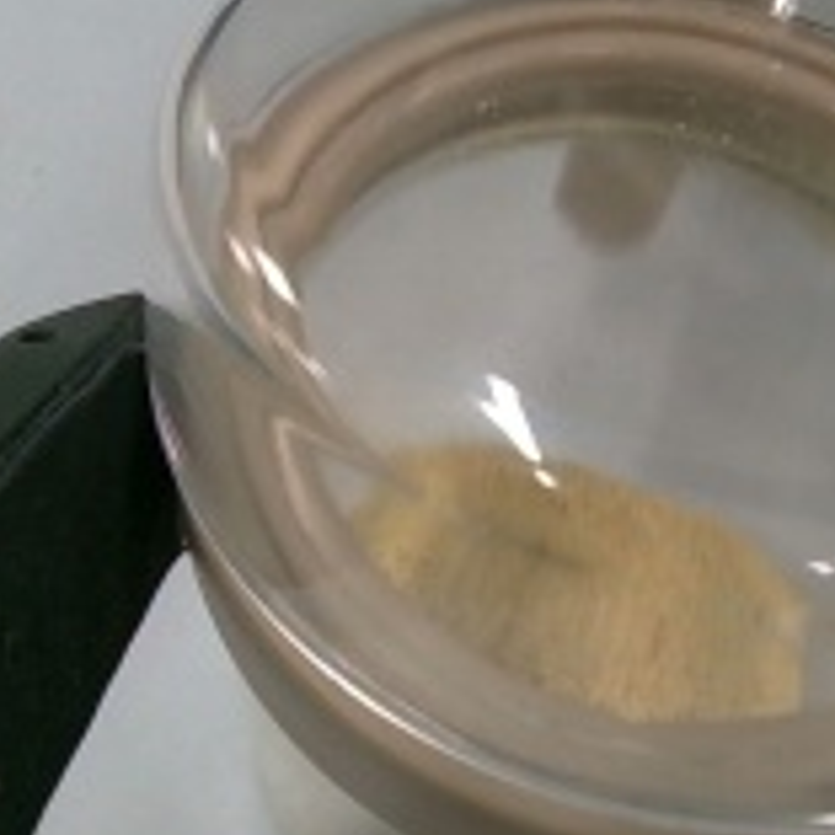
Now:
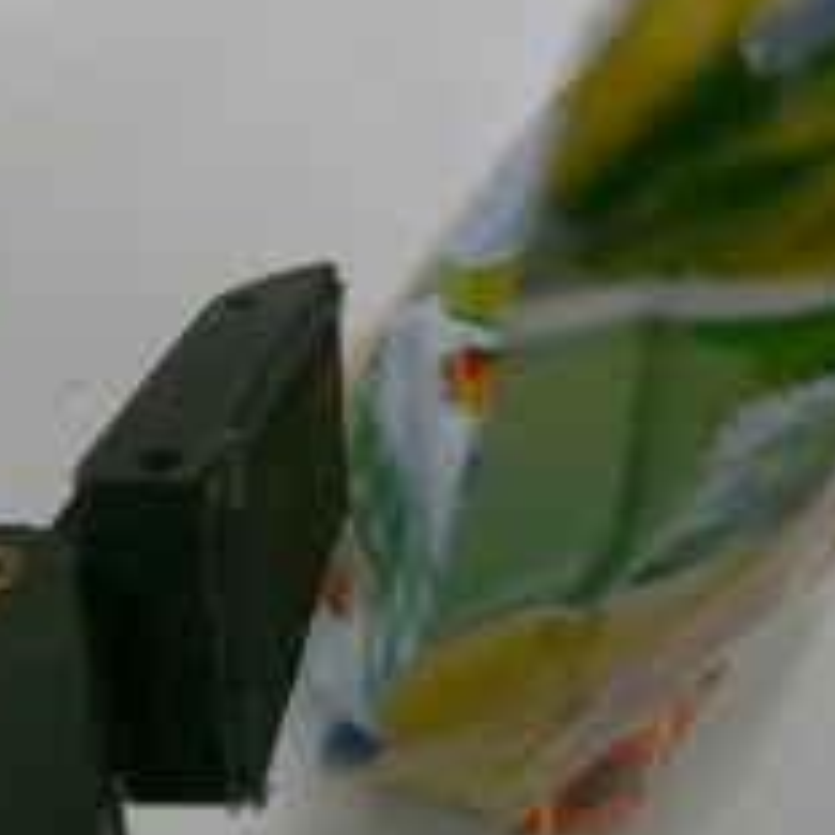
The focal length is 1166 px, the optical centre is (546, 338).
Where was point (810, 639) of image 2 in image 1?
out of view
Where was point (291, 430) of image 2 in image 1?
on the gripper
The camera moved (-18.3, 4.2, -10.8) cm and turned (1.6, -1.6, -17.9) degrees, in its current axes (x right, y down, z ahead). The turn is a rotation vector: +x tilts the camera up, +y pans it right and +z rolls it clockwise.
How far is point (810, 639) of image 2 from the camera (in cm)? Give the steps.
Match in image 1: out of view, so can't triangulate
Depth ~ 20.7 cm
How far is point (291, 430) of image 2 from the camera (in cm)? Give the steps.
Match in image 1: it moves with the camera, so can't triangulate
Depth ~ 8.7 cm
